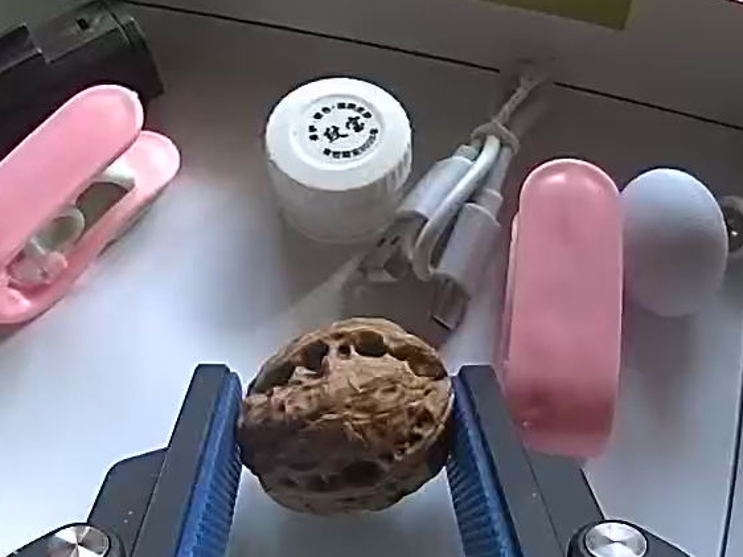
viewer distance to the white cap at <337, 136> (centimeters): 14.7
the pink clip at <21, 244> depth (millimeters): 133
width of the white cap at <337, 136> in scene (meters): 0.025
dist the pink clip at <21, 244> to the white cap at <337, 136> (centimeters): 5.9
